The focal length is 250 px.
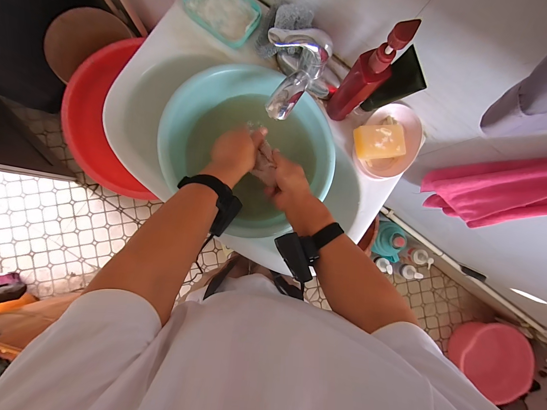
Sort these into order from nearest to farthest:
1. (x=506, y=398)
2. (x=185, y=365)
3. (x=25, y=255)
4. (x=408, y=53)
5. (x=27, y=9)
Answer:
(x=185, y=365), (x=408, y=53), (x=27, y=9), (x=25, y=255), (x=506, y=398)

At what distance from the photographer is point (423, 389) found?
18.5 cm

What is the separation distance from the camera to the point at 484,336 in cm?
147.7

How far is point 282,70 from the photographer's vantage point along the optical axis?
487 millimetres

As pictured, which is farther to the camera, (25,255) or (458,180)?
(25,255)

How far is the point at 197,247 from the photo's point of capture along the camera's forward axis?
308 mm

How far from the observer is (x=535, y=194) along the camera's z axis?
1.286 ft

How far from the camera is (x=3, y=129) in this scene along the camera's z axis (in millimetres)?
992

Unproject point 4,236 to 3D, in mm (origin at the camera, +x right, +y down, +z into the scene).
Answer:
(-1262, 146, 1160)

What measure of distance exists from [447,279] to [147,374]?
1693 millimetres

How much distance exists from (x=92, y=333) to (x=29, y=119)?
151.7cm

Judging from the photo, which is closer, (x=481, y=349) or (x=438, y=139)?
(x=438, y=139)

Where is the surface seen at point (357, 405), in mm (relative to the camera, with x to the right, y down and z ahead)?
(60, 144, 178)

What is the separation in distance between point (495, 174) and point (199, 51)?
23.38 inches

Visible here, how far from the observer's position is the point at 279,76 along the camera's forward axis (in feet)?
1.591

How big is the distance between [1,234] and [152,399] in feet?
5.093

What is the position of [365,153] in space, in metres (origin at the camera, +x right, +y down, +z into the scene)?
(0.166, -0.093, 0.447)

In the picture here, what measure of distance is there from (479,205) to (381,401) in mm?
469

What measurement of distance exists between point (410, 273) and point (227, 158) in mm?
1152

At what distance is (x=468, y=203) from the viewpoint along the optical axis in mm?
505

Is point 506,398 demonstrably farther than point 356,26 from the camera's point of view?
Yes

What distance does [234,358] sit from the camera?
0.660ft

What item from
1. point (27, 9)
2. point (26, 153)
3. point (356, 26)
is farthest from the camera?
point (26, 153)
